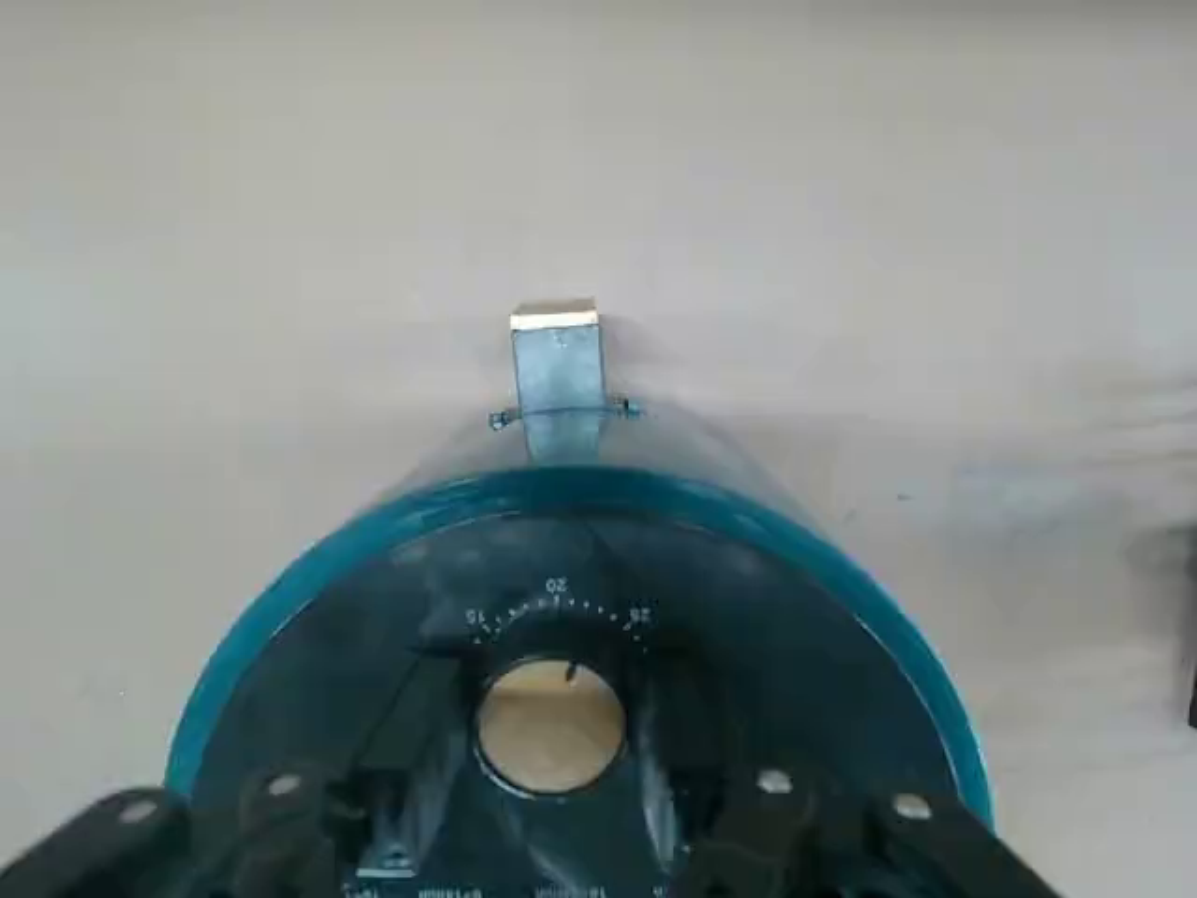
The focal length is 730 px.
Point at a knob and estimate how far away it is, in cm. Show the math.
Location: (552, 726)
Edges: (477, 725), (625, 725)
Size in pixels = 625 - 477 = 148 px
Real size ~ 3.1 cm
Depth = focal length * real size / size in pixels = 730 * 3.1 / 148 = 15.3 cm
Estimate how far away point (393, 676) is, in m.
0.172
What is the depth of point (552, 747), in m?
0.153
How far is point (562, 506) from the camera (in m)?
0.166
